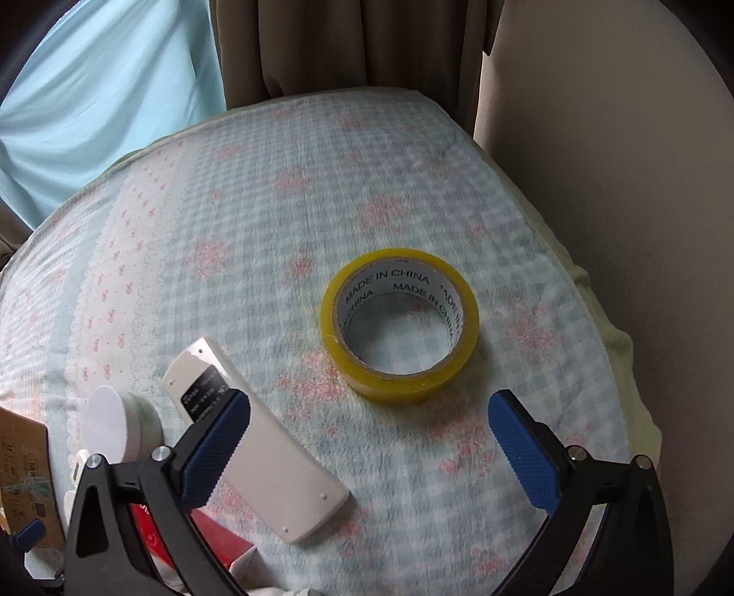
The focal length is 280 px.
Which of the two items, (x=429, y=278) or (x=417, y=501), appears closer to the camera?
(x=417, y=501)

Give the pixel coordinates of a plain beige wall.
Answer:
[609, 161]

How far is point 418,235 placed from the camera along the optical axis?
224 mm

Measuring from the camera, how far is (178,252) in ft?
0.757

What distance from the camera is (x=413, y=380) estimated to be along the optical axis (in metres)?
0.137

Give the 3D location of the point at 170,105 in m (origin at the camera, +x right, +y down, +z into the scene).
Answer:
(-0.528, -0.550, 0.477)

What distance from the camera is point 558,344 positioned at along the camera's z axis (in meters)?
0.174

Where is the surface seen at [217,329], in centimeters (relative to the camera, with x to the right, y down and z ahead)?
(-11.1, 1.6, 19.3)

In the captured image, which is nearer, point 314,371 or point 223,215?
point 314,371

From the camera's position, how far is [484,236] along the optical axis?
0.222 meters

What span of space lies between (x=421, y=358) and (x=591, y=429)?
0.145 m

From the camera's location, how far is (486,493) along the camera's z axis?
0.135 metres

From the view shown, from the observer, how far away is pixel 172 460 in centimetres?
6.0

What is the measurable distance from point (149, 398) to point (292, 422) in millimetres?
126

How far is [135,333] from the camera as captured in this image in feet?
0.634

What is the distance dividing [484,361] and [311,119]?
0.377 m

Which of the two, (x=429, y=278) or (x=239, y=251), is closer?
(x=429, y=278)

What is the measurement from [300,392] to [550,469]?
147mm

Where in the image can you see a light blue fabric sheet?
(105, 92)
